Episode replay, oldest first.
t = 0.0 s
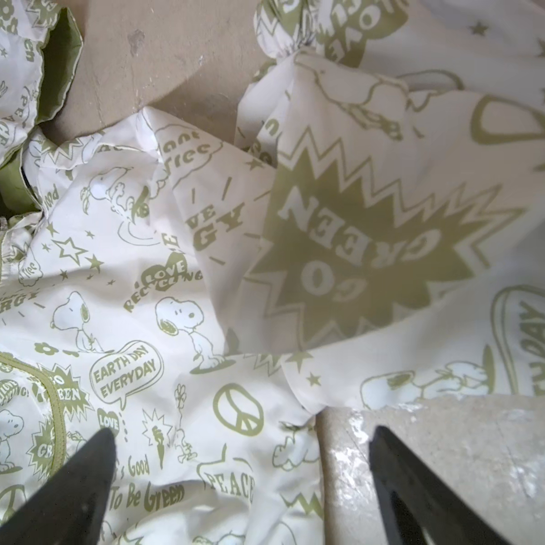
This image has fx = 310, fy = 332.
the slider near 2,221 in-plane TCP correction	Left 20 centimeters and up 1 centimeter
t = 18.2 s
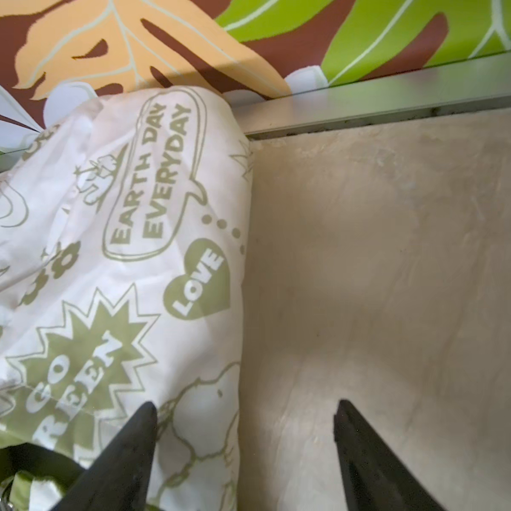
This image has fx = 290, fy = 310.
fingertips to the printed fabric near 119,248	Left 5 centimeters, up 4 centimeters and forward 4 centimeters
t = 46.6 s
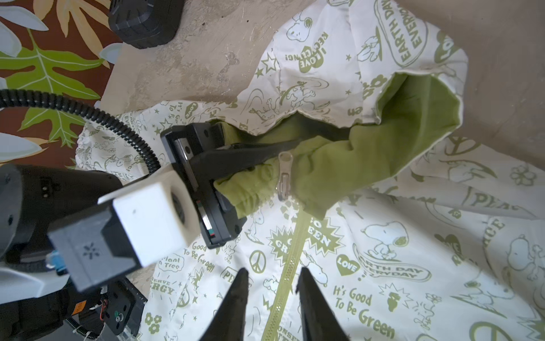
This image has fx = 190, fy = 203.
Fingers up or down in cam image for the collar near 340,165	Up
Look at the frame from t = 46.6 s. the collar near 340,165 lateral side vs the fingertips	Right
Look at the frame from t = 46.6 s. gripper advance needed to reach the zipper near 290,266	13 centimeters
